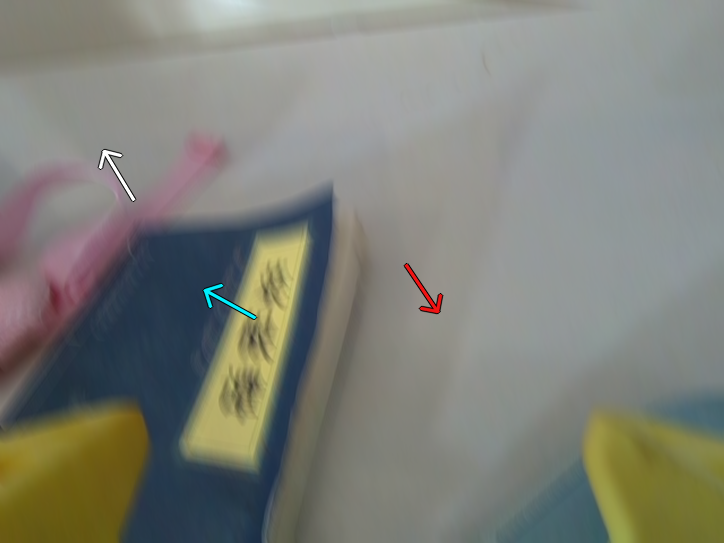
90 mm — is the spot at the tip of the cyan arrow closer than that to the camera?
no
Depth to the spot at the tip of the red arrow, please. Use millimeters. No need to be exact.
185
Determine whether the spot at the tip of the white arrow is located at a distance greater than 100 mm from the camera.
yes
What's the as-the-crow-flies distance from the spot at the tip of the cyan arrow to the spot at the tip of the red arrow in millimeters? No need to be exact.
101
